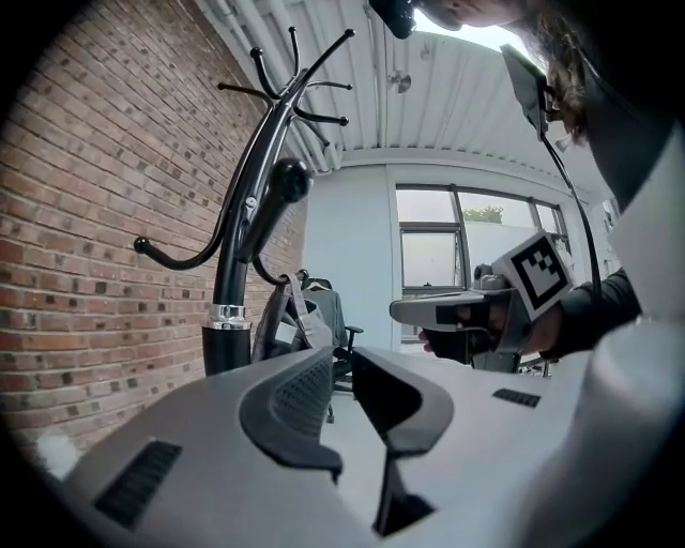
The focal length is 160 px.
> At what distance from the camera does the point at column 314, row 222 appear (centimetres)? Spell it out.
two hundred centimetres
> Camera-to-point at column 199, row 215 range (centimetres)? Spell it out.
sixty-four centimetres
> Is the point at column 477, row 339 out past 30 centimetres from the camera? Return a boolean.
false
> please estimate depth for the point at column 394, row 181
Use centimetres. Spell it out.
one hundred ninety centimetres
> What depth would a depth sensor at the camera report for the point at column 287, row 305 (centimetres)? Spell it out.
twenty-six centimetres
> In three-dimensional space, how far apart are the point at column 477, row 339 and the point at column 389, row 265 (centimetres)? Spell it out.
one hundred sixty-nine centimetres
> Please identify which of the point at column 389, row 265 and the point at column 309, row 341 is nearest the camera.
the point at column 309, row 341
